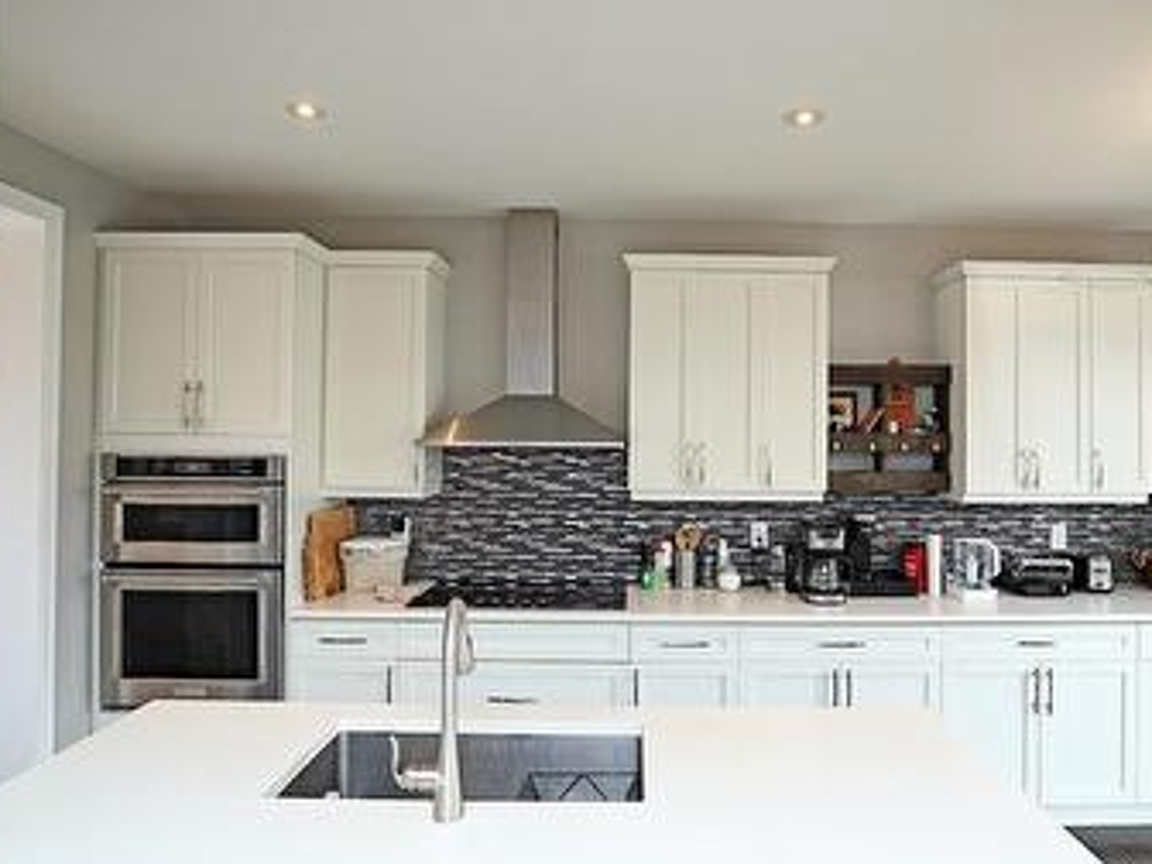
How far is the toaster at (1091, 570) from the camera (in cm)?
427.0
